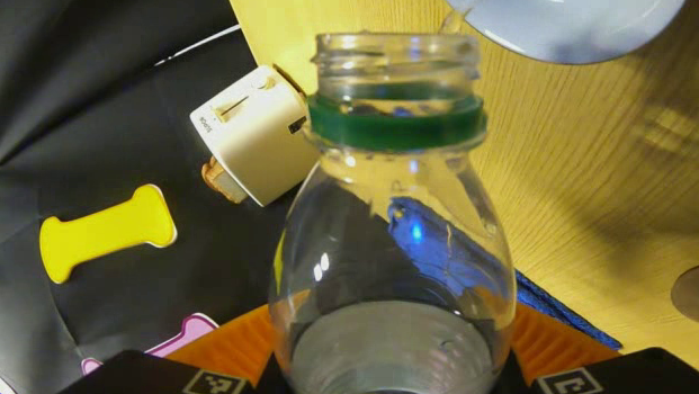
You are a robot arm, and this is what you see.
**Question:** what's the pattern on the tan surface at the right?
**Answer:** wood grain

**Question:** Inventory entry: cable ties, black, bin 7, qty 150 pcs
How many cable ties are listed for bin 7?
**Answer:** The entry lists 150 pcs.

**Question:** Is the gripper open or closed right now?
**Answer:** It's partly open, with the fingers on either side of a clear bottle.

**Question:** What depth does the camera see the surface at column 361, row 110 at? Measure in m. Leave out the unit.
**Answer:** 0.073

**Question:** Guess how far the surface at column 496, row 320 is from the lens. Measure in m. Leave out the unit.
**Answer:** 0.087

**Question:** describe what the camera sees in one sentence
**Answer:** A clear plastic bottle with a green neck ring is up close between orange gripper fingers, with a small cream toaster, a yellow letter I shape, something dark blue and part of a pale bowl or plate on a black and wood-grain surface behind it.

